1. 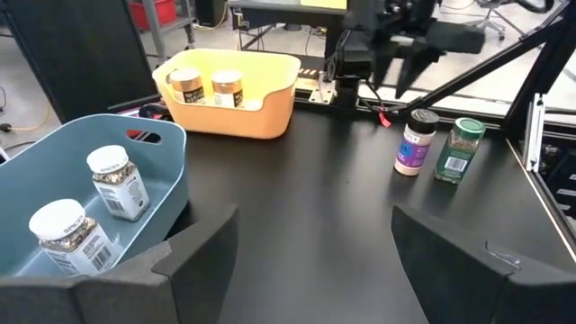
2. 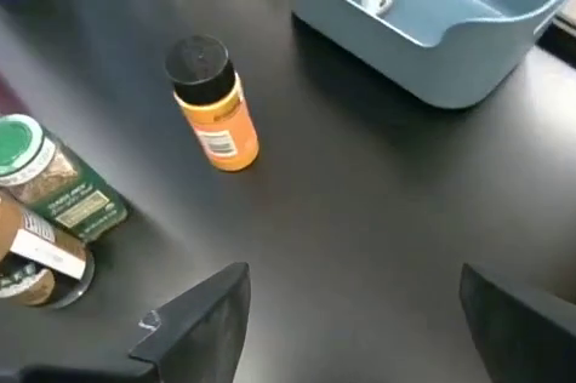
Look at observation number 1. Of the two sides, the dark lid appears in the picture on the right.
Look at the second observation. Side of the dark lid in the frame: left.
